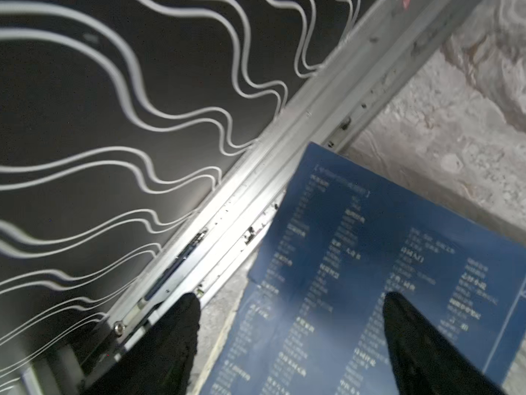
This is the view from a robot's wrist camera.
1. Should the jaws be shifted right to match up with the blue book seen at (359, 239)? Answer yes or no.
yes
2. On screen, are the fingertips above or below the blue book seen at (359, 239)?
In the image, the fingertips are below the blue book seen at (359, 239).
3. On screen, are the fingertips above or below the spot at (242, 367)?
The fingertips appear above the spot at (242, 367) in the camera image.
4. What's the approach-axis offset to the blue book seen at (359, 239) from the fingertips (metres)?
About 0.045 metres, forward only.
